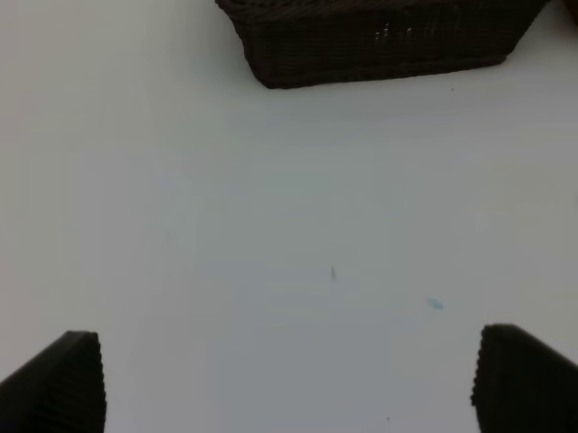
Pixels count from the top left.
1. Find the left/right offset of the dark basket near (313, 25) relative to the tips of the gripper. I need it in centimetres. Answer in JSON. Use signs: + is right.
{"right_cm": 3.1}
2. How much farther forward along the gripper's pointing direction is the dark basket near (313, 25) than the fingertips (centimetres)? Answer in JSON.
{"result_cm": 38.3}
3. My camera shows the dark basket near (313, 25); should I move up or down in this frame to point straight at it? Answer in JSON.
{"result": "up"}
